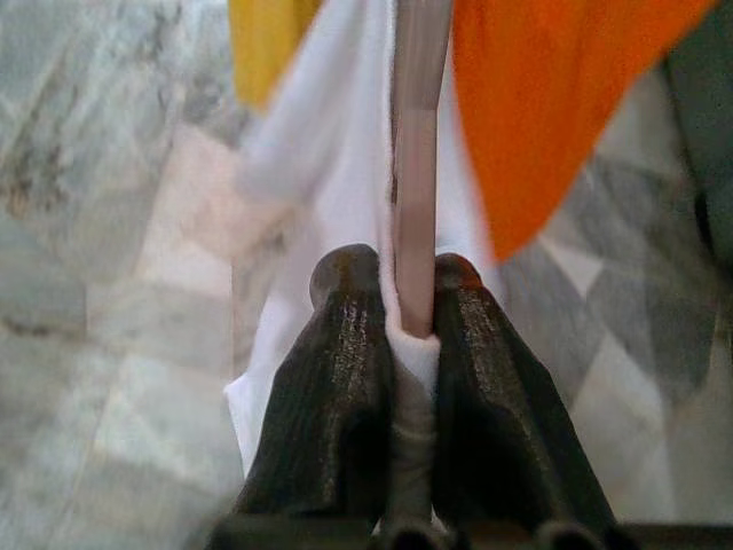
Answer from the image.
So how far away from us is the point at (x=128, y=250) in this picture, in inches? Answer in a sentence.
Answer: The point at (x=128, y=250) sits 32.2 in from the camera.
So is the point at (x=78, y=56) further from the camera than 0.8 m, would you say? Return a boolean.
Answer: True
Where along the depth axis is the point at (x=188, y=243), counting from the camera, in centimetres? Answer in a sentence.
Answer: The depth of the point at (x=188, y=243) is 83.6 cm.
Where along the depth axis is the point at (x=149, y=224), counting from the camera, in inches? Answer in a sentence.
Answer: Seen from the camera, the point at (x=149, y=224) lies at a depth of 33.4 in.
